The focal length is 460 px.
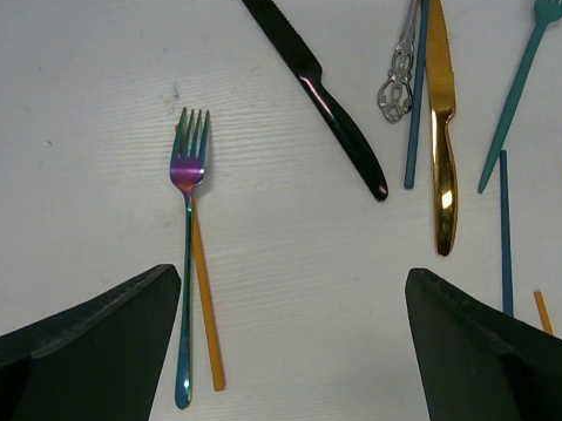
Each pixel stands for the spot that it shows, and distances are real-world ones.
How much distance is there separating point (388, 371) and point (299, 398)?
2.59 inches

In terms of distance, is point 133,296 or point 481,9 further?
point 481,9

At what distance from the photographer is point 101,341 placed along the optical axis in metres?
0.098

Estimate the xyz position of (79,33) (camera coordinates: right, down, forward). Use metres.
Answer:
(-0.143, -0.126, 0.337)

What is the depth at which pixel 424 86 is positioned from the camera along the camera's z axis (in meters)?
0.326

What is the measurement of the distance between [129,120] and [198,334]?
0.159 m

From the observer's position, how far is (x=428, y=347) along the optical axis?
121mm

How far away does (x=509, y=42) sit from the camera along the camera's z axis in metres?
0.325

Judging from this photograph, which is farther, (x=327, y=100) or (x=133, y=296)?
(x=327, y=100)

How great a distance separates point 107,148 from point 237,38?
0.121m

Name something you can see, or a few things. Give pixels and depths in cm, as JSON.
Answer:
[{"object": "gold knife", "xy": [441, 135], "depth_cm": 32.2}, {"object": "orange chopstick", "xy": [205, 299], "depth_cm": 32.1}, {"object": "teal fork", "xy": [525, 65], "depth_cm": 32.2}, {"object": "black knife", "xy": [311, 82], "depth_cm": 32.5}, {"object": "iridescent fork", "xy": [188, 171], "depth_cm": 31.5}]

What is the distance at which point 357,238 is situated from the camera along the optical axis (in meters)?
0.322

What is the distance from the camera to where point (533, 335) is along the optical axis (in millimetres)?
85

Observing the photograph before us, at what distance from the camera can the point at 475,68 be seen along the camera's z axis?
1.067ft

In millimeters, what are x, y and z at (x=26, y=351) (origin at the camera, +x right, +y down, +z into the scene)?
(-44, 24, 80)

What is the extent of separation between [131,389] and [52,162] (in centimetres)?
26.4

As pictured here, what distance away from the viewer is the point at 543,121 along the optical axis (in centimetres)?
32.1
